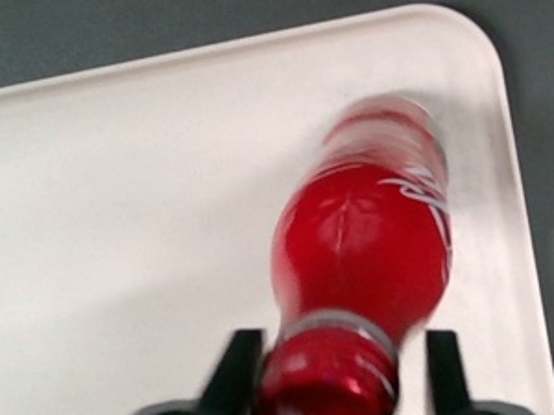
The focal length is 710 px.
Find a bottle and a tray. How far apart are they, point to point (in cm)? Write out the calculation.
Bottle: at (355, 270), depth ≈ 15.7 cm
Tray: at (37, 273), depth ≈ 33.4 cm
Difference in the image plane ≈ 16.0 cm
Depth difference = 33.4 - 15.7 = 17.7 cm
Total distance = √(difference in the image plane² + depth difference²) = √(16.0² + 17.7²) = 23.9 cm
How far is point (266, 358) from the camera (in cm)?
13.4
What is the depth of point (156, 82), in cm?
31.7
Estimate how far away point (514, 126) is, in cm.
31.0
